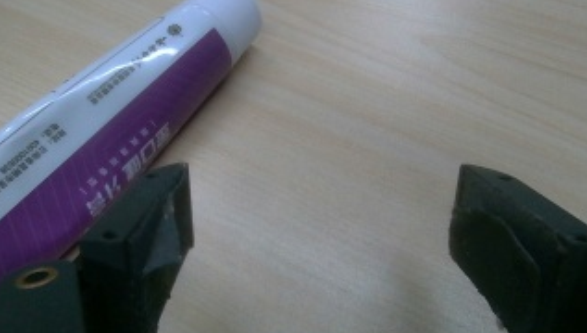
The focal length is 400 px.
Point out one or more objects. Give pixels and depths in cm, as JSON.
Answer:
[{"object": "tube", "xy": [78, 141], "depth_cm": 11.9}]

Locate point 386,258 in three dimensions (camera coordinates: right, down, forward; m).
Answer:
(0.029, 0.029, 0.127)

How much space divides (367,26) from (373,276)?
0.111 metres

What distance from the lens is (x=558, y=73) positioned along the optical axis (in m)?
0.166

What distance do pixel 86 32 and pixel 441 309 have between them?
0.594ft

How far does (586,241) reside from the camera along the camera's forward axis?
2.50 inches

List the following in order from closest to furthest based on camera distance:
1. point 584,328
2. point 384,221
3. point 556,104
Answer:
1. point 584,328
2. point 384,221
3. point 556,104

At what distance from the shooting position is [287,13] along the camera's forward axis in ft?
0.603

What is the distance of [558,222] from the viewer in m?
0.067

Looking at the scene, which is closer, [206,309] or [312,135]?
[206,309]

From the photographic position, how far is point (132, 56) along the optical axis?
0.424 ft

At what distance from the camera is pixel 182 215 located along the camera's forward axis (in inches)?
3.44

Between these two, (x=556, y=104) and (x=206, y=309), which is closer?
(x=206, y=309)

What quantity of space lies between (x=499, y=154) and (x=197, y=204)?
0.109 m

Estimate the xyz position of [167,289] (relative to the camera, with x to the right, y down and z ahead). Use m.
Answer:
(-0.025, 0.024, 0.079)

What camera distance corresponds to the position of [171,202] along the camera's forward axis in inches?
3.18

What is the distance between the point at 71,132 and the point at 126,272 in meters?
0.072

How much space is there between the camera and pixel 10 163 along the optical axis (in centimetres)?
10.9
